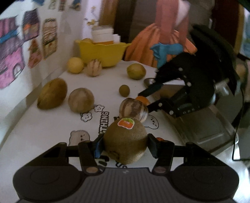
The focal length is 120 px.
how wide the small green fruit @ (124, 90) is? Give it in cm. 2.7 cm
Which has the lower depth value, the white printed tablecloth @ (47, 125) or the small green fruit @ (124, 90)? The white printed tablecloth
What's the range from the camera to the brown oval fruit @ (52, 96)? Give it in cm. 18.2 cm
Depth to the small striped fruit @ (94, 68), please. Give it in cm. 32.5 cm
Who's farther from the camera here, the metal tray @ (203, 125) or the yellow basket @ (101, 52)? The yellow basket
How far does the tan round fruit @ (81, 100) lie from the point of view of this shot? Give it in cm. 19.1 cm
